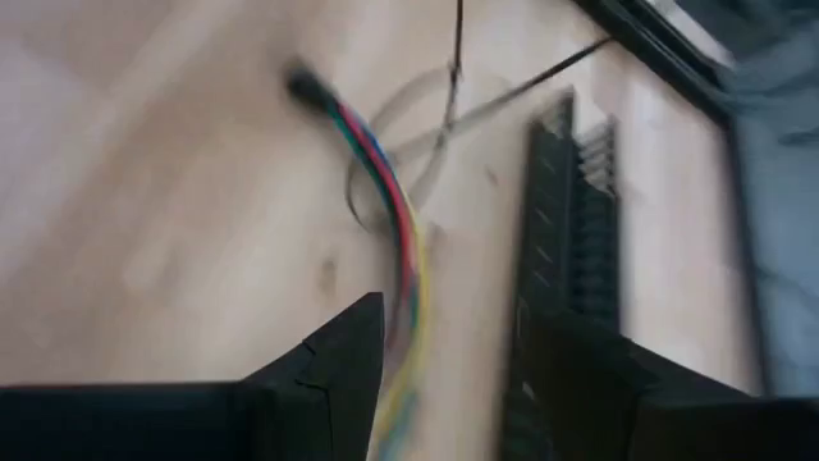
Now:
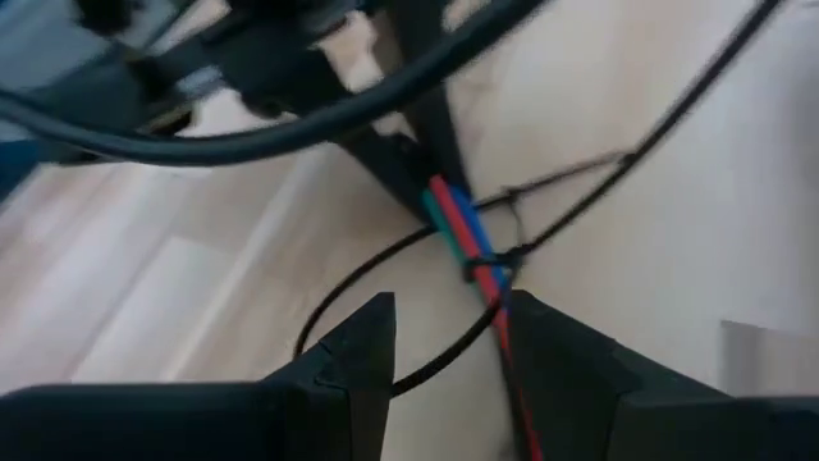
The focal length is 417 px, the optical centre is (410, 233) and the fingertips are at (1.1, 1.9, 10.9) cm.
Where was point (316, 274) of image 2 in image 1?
[190, 157]
